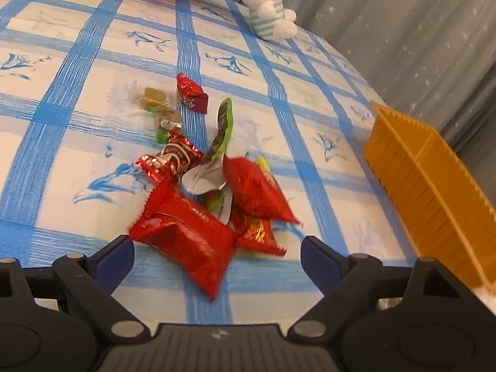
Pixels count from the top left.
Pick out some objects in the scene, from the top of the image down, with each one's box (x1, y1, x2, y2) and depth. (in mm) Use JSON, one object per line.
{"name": "red twist-wrapped candy", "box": [176, 73, 208, 114], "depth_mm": 273}
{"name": "red candy packet", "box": [163, 129, 203, 167], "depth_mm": 225}
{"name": "red twist-wrapped candy", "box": [135, 130, 203, 184], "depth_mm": 215}
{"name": "red candy packet", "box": [223, 155, 300, 224], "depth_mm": 188}
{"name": "red candy packet", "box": [129, 181, 236, 301], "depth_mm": 159}
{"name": "red candy packet", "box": [230, 204, 287, 256], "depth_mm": 191}

